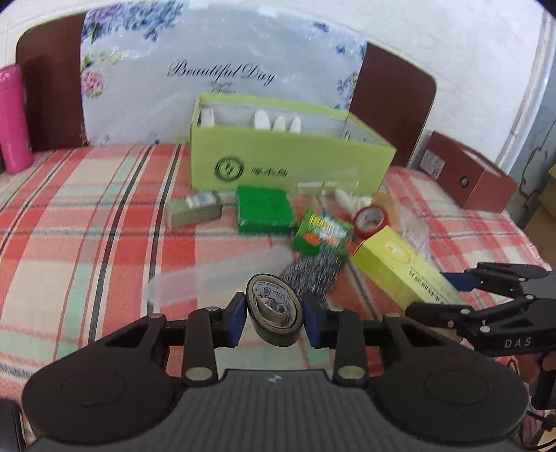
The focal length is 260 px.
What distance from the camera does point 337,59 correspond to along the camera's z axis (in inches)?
14.26

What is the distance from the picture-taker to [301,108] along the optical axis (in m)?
0.410

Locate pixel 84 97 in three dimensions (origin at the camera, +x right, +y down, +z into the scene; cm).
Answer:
(-31.5, -22.8, 29.6)

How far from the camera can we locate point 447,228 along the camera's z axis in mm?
393

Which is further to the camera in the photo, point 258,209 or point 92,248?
point 258,209

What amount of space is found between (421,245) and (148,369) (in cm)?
34.2

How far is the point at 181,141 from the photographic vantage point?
0.412m

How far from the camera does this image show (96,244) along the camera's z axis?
21.8cm

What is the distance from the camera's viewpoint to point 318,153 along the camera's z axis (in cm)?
30.7

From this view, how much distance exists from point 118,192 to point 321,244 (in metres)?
0.251

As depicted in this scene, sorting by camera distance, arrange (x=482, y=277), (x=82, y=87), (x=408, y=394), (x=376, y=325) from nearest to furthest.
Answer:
(x=408, y=394) < (x=376, y=325) < (x=482, y=277) < (x=82, y=87)

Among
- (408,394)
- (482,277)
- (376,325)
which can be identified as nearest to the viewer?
(408,394)

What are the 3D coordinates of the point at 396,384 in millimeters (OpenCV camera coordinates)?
(30, 37, 51)

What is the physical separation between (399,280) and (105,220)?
0.297 metres

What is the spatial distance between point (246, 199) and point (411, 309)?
0.670ft

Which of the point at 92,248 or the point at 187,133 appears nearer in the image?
the point at 92,248

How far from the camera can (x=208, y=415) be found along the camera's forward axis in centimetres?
4.4

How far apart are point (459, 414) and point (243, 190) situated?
28.9cm

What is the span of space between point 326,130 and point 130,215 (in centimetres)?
36.5

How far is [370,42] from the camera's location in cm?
34.7

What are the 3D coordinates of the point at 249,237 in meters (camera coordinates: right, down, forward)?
(-0.026, 0.002, 0.273)

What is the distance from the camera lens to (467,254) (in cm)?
35.3

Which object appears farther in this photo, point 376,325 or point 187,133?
point 187,133
